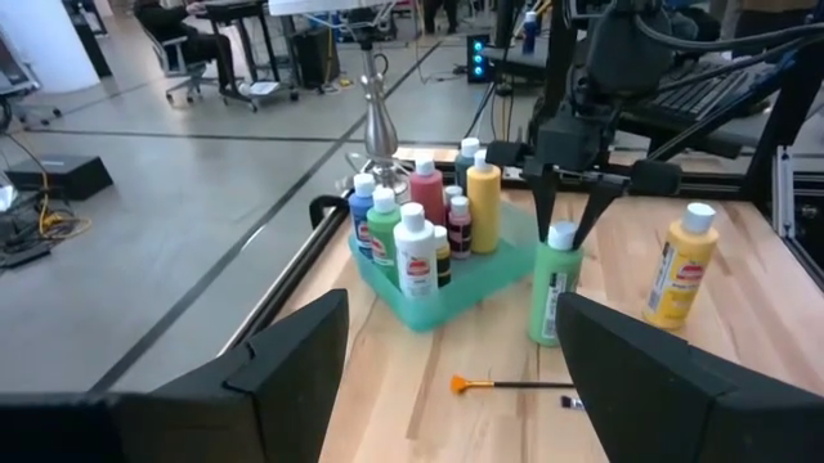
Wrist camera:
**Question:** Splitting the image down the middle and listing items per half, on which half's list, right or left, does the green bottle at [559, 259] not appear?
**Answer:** Left.

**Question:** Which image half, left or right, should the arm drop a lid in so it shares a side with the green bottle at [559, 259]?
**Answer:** Right.

